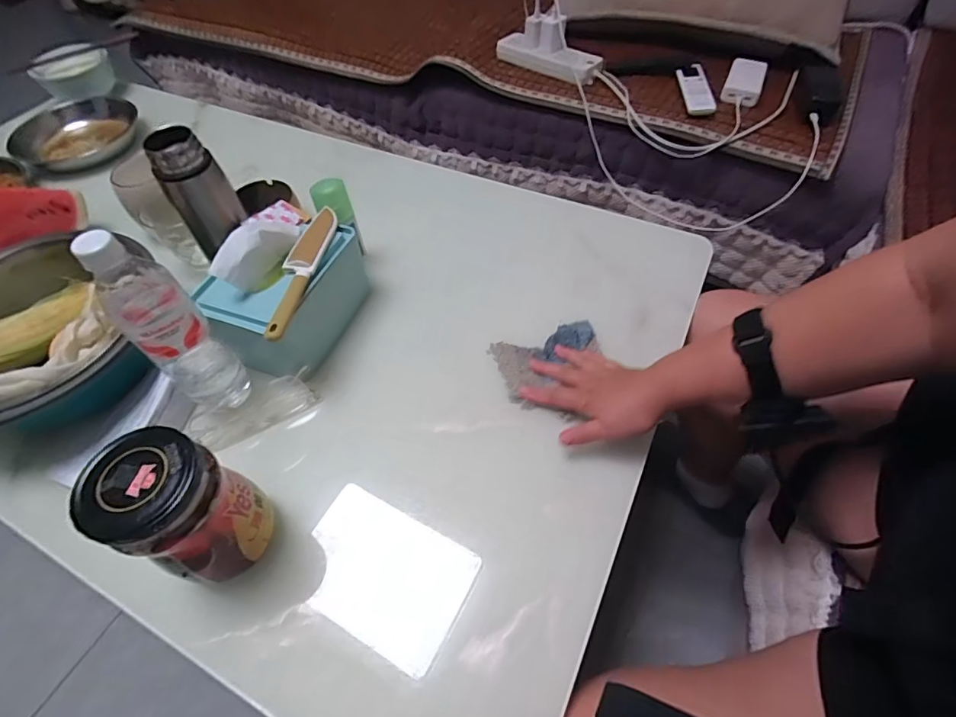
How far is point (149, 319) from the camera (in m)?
0.435
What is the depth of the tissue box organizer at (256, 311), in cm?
56.6
